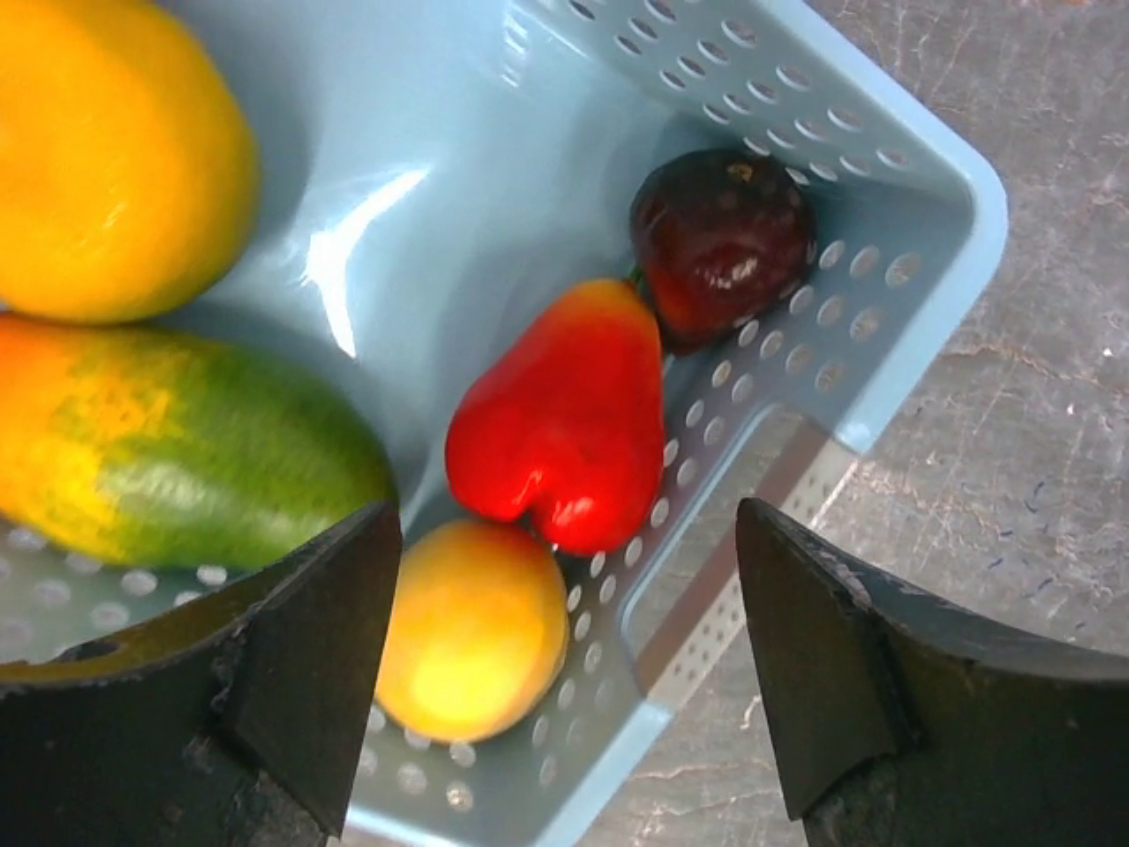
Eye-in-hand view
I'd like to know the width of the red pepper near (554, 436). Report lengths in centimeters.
I'd say 5.3 centimeters.
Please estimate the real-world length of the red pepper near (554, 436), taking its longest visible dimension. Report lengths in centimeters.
7.4 centimeters.
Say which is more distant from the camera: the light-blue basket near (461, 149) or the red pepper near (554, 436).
The light-blue basket.
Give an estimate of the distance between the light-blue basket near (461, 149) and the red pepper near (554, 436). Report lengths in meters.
Somewhere around 0.093 meters.
